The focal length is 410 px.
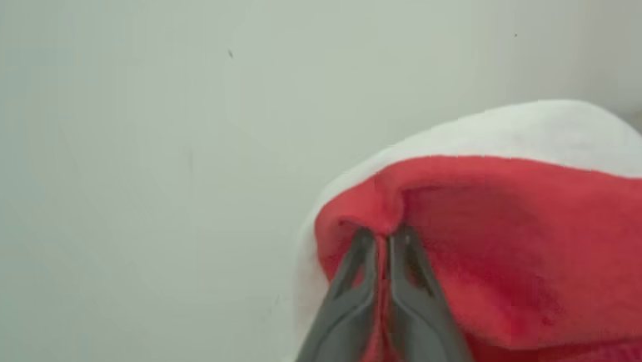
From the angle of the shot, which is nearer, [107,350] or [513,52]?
[107,350]

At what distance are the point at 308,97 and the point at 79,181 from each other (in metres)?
0.31

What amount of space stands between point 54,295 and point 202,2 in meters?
0.39

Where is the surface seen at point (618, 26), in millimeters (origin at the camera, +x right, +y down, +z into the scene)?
(788, -418, 991)

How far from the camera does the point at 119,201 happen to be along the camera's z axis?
521 millimetres

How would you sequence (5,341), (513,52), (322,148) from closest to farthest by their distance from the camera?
(5,341)
(322,148)
(513,52)

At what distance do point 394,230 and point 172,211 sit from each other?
499 millimetres

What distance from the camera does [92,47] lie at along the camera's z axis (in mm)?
477

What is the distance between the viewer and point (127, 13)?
485 mm

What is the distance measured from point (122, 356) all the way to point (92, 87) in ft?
1.14

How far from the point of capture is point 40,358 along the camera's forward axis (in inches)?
20.06

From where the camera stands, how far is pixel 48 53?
0.46m

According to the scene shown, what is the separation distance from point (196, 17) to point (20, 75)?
19.3 centimetres

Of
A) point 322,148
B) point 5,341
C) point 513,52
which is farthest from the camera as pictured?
point 513,52

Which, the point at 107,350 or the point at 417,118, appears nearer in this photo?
the point at 107,350

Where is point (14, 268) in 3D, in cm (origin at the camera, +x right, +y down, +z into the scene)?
(-34.2, 9.9, 48.2)

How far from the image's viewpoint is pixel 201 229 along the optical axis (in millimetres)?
577

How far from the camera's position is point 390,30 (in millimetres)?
657

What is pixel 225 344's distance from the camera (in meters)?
0.63

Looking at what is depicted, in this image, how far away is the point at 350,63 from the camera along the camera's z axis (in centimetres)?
63.6

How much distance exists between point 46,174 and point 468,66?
0.68m

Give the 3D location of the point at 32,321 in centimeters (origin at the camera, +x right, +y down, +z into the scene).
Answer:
(-34.1, 16.7, 49.9)

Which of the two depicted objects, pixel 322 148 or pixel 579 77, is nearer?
pixel 322 148
